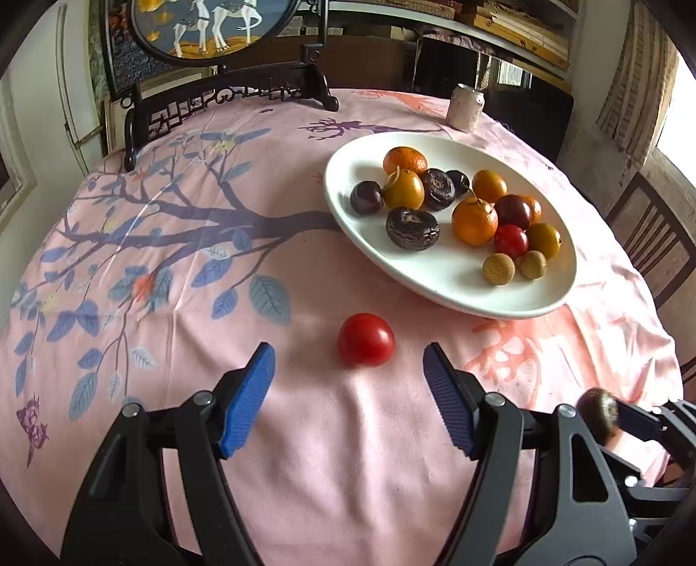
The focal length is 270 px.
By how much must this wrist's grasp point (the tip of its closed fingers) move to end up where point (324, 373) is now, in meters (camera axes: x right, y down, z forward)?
(-0.014, 0.021, 0.017)

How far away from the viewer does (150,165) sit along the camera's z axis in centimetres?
29.4

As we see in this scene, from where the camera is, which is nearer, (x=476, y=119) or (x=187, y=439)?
(x=187, y=439)

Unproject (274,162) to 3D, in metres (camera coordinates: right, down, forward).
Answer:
(-0.084, -0.130, 0.279)

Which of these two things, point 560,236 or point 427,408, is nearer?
point 427,408

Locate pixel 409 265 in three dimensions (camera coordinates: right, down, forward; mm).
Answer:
(45, -8, 191)

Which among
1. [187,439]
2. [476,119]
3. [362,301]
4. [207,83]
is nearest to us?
[187,439]

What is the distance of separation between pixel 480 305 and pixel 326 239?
12.5cm

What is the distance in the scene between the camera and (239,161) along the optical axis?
0.932 feet

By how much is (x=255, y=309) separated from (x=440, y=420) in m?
0.136

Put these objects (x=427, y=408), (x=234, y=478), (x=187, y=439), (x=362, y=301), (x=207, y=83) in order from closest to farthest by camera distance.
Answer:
(x=187, y=439), (x=234, y=478), (x=427, y=408), (x=362, y=301), (x=207, y=83)

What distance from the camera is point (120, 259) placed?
185 mm

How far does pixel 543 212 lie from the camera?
0.237m

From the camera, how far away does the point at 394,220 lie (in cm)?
19.3

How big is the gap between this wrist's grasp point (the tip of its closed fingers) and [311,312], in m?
0.049

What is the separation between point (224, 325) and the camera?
6.26 inches

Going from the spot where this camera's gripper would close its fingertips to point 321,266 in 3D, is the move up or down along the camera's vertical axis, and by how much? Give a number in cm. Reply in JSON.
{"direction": "up", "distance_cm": 4.2}

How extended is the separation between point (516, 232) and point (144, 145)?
562 millimetres

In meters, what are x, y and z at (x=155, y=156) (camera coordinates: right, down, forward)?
(-0.303, -0.187, 0.308)

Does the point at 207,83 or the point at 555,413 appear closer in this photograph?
the point at 555,413

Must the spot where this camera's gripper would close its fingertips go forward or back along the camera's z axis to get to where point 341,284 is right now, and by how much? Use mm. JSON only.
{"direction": "forward", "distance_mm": 56}

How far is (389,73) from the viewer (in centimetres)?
89.6

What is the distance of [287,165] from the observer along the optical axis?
0.900 feet

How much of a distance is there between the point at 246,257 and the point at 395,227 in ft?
0.375

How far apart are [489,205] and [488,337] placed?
0.106 m

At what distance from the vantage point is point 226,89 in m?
0.354

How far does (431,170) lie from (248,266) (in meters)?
0.184
